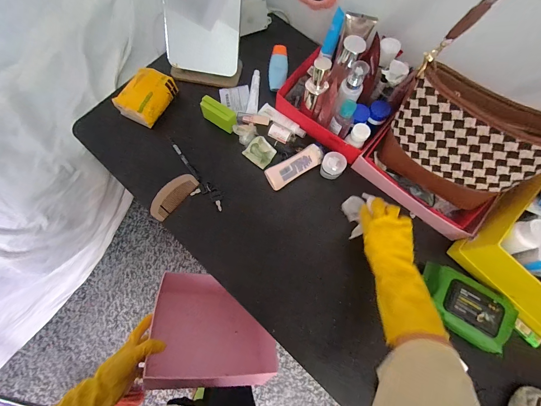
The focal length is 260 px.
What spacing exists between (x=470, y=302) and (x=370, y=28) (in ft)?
1.760

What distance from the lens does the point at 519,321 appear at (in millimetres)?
493

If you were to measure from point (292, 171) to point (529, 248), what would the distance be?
413mm

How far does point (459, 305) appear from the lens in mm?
452

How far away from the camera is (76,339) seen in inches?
44.87

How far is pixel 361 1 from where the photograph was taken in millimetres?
535

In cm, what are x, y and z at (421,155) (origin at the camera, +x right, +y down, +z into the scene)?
(26.5, -8.3, 46.0)

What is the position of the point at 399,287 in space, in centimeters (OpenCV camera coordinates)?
(19.8, 12.9, 39.9)

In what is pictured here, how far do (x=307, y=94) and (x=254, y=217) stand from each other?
0.274m

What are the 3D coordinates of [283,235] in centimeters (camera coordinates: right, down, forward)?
(2.8, 7.0, 55.3)

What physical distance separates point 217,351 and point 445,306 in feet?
1.601

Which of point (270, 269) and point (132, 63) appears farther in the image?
point (132, 63)

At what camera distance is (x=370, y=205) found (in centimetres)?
51.5

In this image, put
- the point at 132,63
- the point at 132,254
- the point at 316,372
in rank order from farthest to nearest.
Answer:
the point at 132,254 > the point at 132,63 > the point at 316,372

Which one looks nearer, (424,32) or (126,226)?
(424,32)

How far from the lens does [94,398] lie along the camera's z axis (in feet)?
1.287

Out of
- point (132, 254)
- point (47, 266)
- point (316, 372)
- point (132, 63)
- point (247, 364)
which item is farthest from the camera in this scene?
point (132, 254)

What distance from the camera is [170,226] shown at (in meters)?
0.537

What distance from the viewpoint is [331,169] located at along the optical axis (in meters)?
0.547

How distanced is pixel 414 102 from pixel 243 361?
2.136 ft

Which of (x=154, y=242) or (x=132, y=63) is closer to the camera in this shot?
(x=132, y=63)

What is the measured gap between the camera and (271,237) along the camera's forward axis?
1.813 feet

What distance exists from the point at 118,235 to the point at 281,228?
3.499 feet
